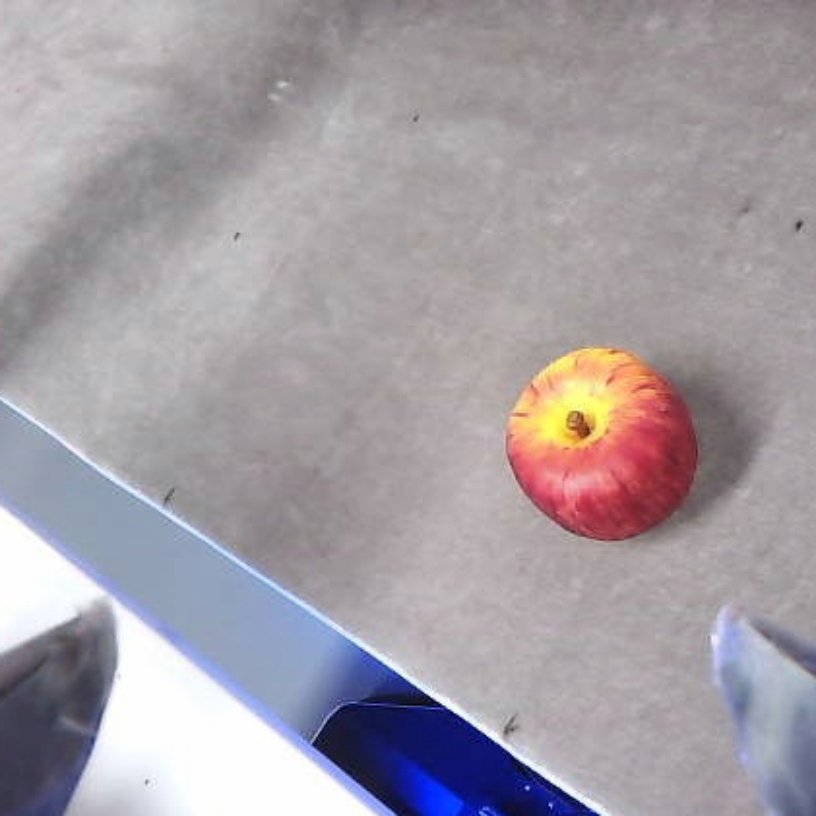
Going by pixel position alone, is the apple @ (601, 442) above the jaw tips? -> Yes
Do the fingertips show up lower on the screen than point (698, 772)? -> No
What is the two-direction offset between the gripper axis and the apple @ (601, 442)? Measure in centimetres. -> 6.5 centimetres to the right, 3.5 centimetres down
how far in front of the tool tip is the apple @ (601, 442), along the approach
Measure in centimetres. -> Around 18.0 centimetres
